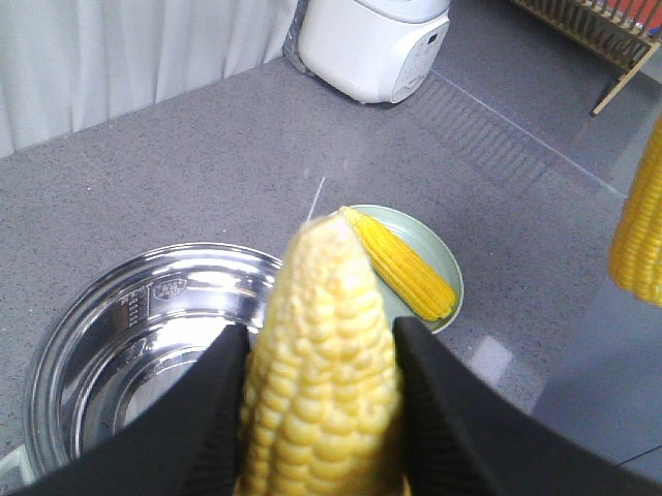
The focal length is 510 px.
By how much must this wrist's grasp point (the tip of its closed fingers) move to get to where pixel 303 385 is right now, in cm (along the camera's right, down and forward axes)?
(-0.3, -0.1, -2.7)

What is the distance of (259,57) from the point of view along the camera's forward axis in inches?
33.32

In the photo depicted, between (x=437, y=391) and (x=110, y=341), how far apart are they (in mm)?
382

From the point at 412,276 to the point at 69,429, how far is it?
37.4 centimetres

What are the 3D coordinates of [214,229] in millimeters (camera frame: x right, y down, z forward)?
(-127, 5, 614)

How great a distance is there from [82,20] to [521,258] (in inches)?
24.87

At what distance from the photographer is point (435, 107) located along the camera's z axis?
0.929 metres

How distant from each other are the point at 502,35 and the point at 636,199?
41.88 inches

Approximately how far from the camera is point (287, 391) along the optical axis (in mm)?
95

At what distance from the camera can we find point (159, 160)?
2.173 feet

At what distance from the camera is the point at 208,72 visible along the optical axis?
2.579 ft

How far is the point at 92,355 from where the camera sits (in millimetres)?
392

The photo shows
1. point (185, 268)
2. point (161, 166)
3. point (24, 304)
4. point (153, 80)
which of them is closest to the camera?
point (185, 268)

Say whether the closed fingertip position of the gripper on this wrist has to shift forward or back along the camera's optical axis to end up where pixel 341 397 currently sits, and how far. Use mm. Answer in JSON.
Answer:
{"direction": "back", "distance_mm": 27}

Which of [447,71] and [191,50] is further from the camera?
[447,71]

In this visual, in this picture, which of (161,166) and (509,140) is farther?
(509,140)

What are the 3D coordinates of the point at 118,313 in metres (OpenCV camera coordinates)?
(-0.157, 0.069, 0.400)

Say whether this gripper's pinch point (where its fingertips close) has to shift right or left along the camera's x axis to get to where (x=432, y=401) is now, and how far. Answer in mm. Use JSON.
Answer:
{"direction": "right", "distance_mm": 18}

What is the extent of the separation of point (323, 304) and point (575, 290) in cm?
72.3

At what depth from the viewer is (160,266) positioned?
1.351 feet

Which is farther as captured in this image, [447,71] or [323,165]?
[447,71]

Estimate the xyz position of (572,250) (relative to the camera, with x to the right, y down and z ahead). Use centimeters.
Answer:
(38.1, 3.8, 77.2)

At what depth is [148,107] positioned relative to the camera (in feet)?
2.368

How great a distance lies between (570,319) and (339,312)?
0.679m

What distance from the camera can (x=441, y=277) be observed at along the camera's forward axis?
645mm

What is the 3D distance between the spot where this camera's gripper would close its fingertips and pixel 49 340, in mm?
294

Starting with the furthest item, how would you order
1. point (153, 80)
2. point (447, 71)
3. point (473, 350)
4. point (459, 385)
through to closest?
1. point (447, 71)
2. point (153, 80)
3. point (473, 350)
4. point (459, 385)
